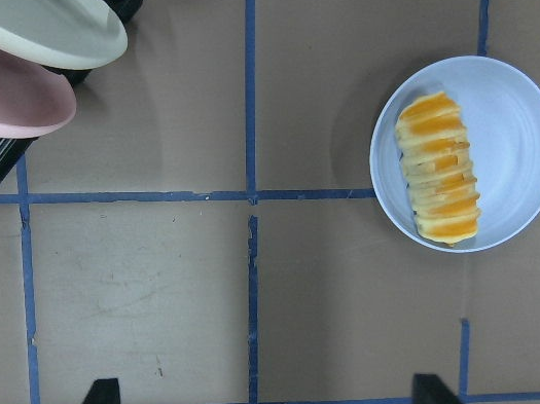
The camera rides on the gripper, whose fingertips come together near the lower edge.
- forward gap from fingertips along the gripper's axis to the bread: 31.8 cm
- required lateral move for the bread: right
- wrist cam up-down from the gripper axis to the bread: up by 10.5 cm
